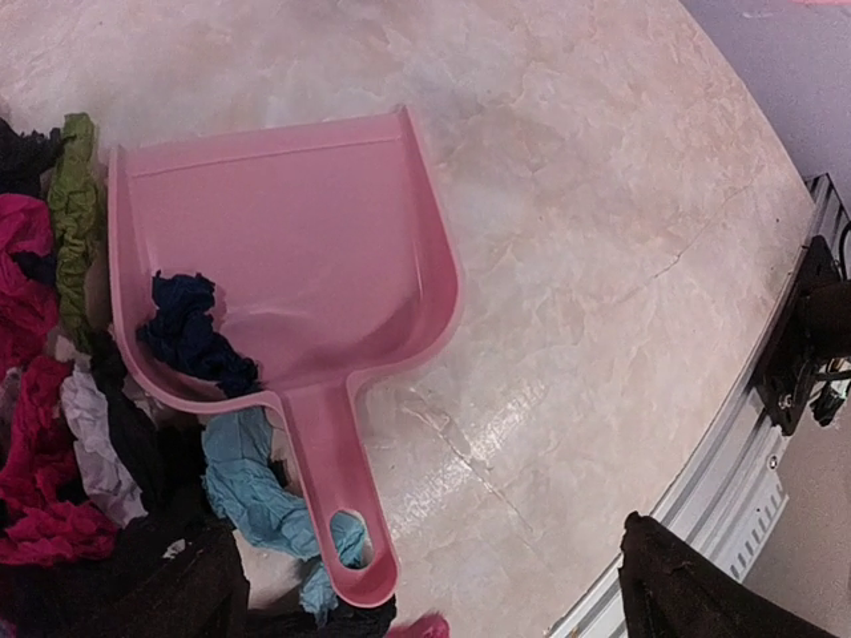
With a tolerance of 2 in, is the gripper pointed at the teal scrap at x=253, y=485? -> no
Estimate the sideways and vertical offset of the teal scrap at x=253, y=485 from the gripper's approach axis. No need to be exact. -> 7 cm to the left, 4 cm down
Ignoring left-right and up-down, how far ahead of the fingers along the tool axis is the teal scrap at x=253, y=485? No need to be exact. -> 6 cm
